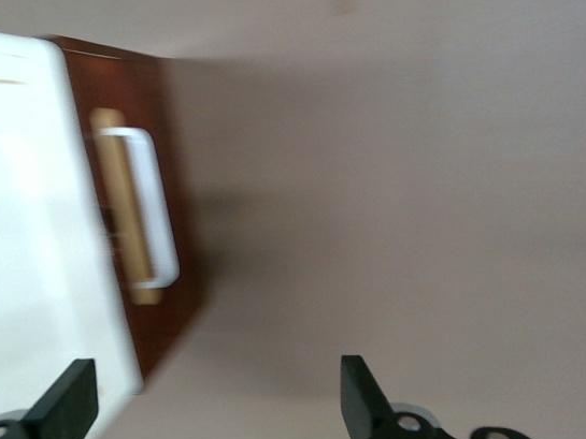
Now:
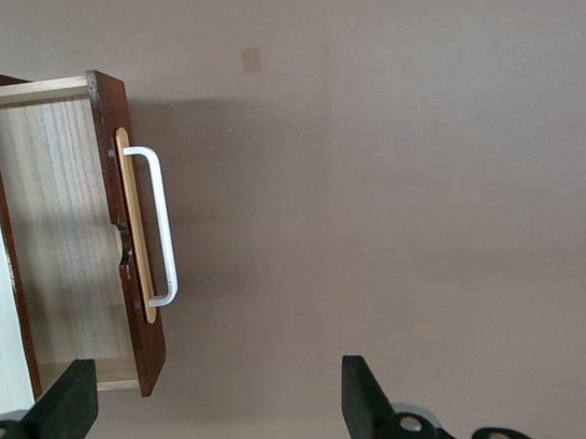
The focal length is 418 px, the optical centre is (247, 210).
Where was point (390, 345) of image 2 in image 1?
[527, 327]
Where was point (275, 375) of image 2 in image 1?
[384, 354]
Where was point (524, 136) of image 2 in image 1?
out of view
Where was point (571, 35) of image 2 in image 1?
out of view
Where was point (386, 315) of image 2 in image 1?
[522, 291]
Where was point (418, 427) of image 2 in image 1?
on the gripper
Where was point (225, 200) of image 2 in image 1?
[324, 161]
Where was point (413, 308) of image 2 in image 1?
[559, 284]
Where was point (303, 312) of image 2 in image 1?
[417, 286]
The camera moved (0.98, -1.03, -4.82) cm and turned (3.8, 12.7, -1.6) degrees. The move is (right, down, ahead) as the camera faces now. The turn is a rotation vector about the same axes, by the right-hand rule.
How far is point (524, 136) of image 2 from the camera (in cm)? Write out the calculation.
Same point in image 1: out of view, so can't triangulate
Depth by eye ~ 53.2 cm
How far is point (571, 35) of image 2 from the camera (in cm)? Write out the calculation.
Same point in image 1: out of view, so can't triangulate
Depth by eye ~ 50.4 cm
